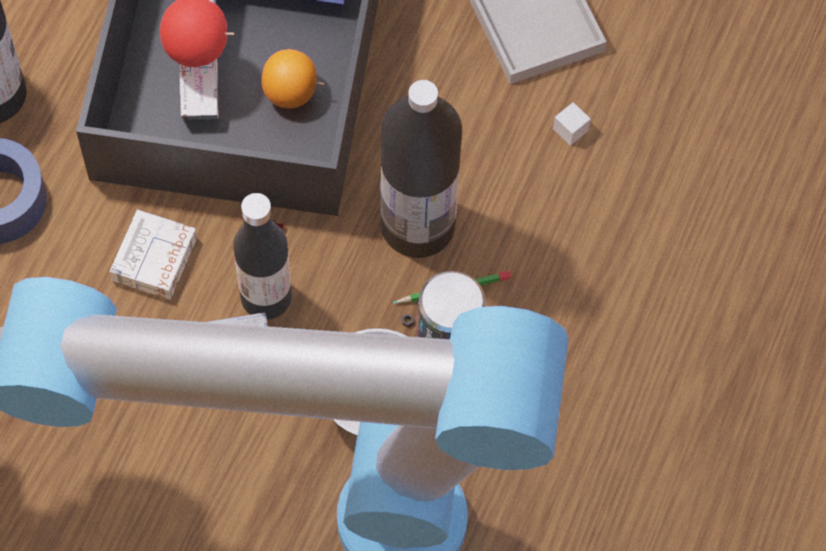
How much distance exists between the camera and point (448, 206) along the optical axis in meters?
2.421

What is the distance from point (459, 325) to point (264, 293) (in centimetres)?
47.8

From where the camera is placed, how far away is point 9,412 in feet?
7.158

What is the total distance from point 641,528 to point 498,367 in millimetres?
517

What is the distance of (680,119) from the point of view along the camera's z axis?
102.14 inches

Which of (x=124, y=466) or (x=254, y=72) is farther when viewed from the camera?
(x=254, y=72)

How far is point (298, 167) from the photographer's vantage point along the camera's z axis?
7.986 feet

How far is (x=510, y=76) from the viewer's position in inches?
102.12

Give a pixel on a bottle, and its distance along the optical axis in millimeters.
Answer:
[261,260], 2340 millimeters

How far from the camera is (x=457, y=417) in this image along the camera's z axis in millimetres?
1925

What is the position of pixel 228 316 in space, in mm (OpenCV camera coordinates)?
(-213, 47, 2475)

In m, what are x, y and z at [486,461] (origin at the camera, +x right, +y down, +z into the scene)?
(0.068, 0.172, 1.988)

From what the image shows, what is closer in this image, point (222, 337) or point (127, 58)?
point (222, 337)

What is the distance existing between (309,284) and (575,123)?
14.67 inches

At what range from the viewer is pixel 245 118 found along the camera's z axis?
2582mm

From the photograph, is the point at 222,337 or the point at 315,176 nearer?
the point at 222,337

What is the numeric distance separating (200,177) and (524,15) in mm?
463

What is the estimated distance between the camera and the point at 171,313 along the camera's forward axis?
8.122ft
